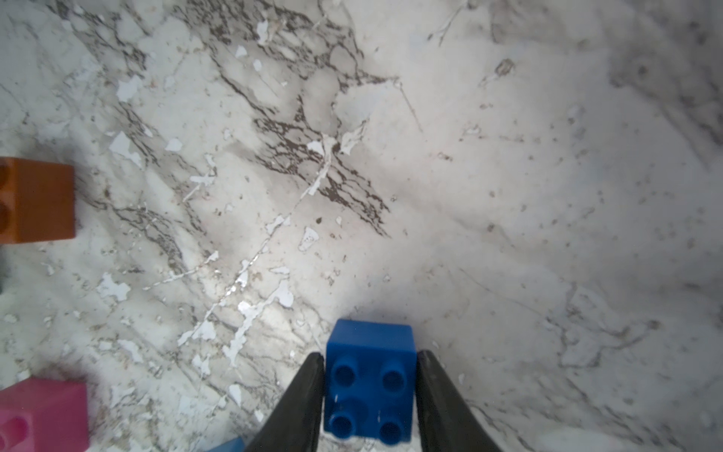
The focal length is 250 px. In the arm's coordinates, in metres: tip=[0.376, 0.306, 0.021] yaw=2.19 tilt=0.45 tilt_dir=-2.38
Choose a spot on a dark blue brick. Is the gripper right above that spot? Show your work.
Dark blue brick: at (369, 390)
Spot straight below the gripper: (365, 369)
Gap right in the image ≈ 0.002 m
Gap up in the image ≈ 0.000 m
Image right, in the arm's axes = (cos(yaw), sin(yaw)) = (cos(2.19), sin(2.19)) = (-0.580, 0.814)
Image up, in the arm's axes = (-sin(yaw), cos(yaw)) = (-0.814, -0.580)
Move = gap right · image right + gap up · image up = 0.002 · (-0.580, 0.814) + 0.000 · (-0.814, -0.580) = (-0.001, 0.002) m
Target = tip + move = (0.376, 0.306) + (-0.001, 0.002) = (0.375, 0.308) m
Length of the move = √((-0.001)² + 0.002²) = 0.002 m
Lined up (within 0.02 m)? 0.002 < 0.02, so yes
